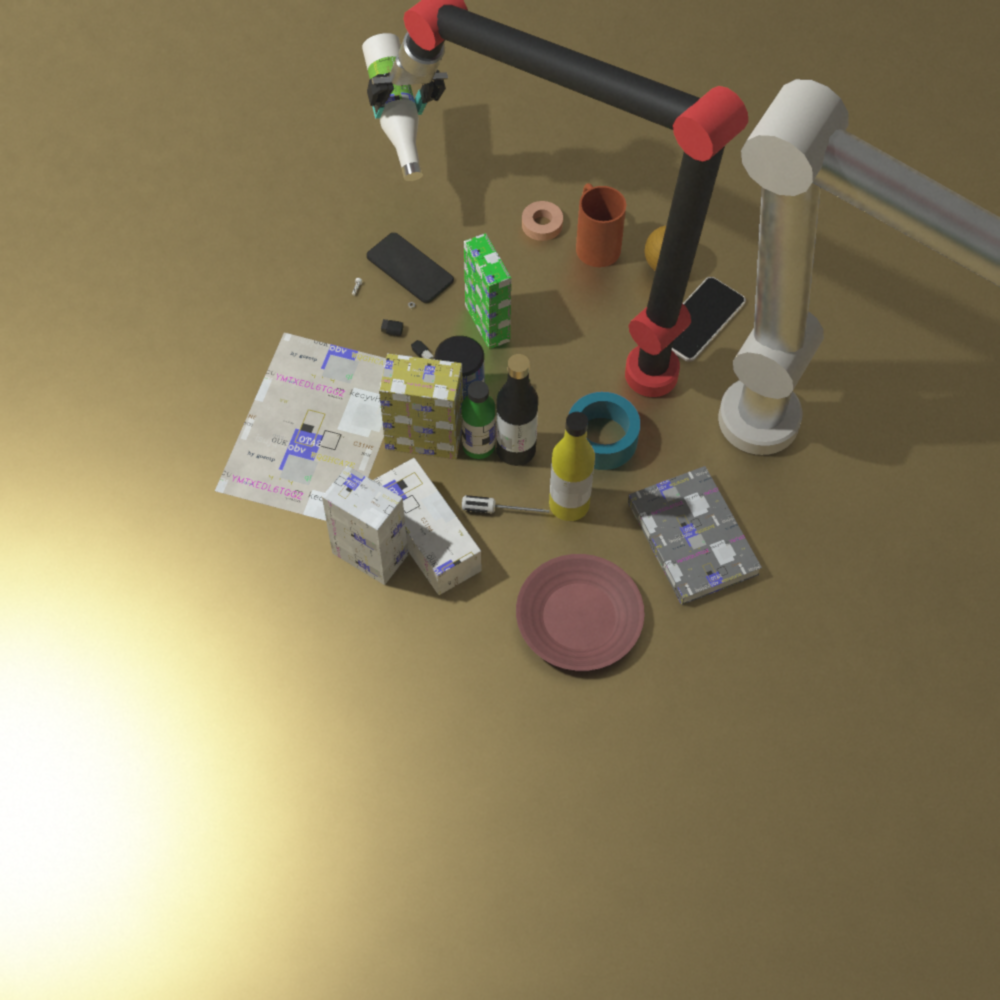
range to the book at pixel (x=693, y=535): 2.31 meters
the spot at pixel (x=930, y=987) depth (from camera): 2.03 meters
the plate at pixel (x=580, y=612) camera distance: 2.27 meters
farther from viewpoint the spot at pixel (x=369, y=21) vs the spot at pixel (x=548, y=65): the spot at pixel (x=369, y=21)
farther from camera (the bottle at pixel (x=517, y=414) vs the spot at pixel (x=31, y=118)): the spot at pixel (x=31, y=118)
the plug at pixel (x=392, y=327) camera depth: 2.50 meters
